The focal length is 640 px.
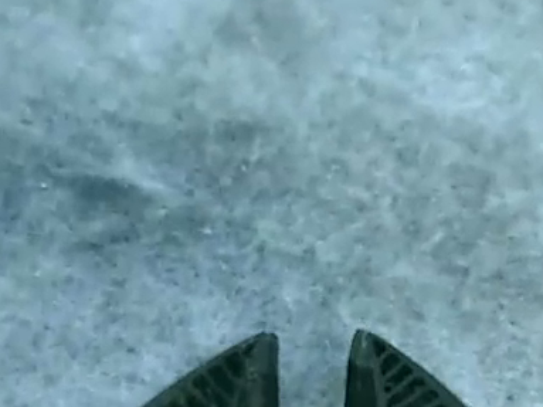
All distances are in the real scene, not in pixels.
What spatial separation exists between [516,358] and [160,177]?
3.15 inches

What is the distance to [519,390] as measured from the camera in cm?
12.8

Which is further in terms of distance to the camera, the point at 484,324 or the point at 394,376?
the point at 484,324

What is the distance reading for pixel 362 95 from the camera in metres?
0.124

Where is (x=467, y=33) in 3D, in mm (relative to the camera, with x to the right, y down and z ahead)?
(40, -35, 129)

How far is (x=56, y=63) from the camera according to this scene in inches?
4.68

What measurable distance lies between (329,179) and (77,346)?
0.184ft

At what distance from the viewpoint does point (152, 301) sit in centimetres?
12.1

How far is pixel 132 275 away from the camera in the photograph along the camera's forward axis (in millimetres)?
121

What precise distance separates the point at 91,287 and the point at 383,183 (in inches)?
2.30

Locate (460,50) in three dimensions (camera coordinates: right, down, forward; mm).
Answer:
(38, -31, 128)

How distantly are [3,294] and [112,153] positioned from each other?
32mm

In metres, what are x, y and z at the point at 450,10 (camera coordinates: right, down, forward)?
(0.036, -0.039, 0.129)

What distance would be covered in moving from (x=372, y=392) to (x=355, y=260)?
27 mm

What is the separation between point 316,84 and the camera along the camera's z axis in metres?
0.124

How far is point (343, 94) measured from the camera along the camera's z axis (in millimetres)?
124

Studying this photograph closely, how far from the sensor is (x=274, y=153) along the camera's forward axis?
122 mm

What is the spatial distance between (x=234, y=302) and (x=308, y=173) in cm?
2.9

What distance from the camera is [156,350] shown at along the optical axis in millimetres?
121
